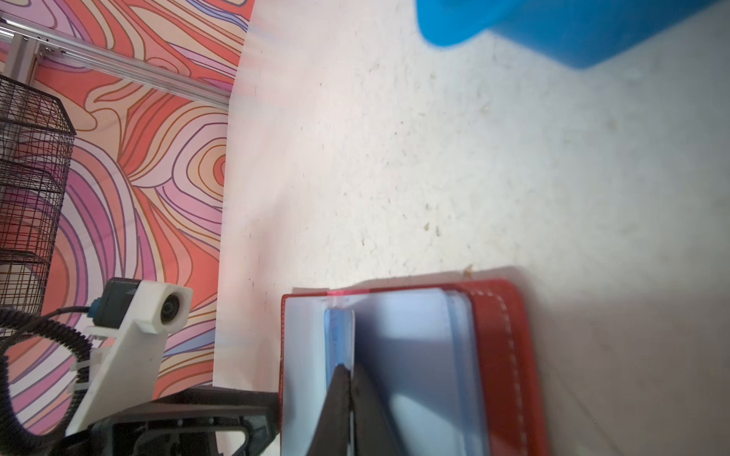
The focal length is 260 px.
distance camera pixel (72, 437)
123 mm or so.
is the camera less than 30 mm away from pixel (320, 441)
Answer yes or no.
No.
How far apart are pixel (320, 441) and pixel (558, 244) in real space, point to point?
Close to 68 mm.
